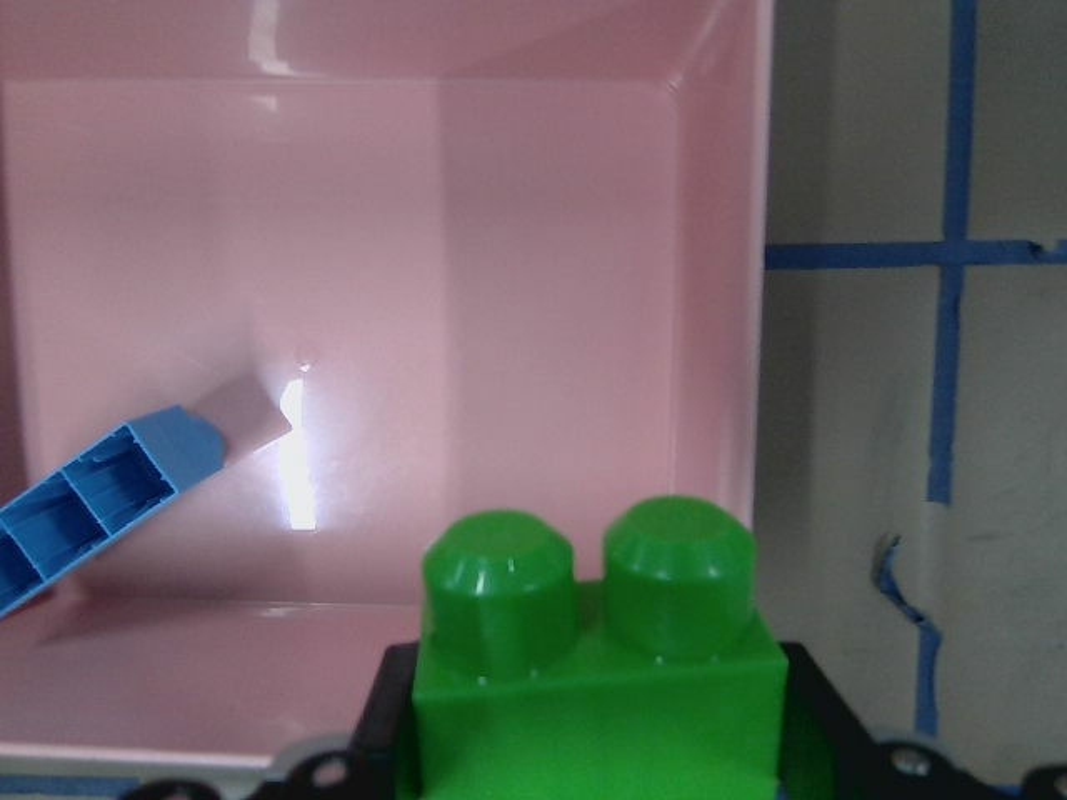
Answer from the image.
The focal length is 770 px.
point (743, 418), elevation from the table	0.10 m.
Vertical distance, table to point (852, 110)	0.00 m.
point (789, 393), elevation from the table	0.00 m.
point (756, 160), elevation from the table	0.10 m.
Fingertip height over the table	0.17 m.
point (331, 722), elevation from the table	0.08 m.
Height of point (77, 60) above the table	0.02 m.
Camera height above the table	0.32 m.
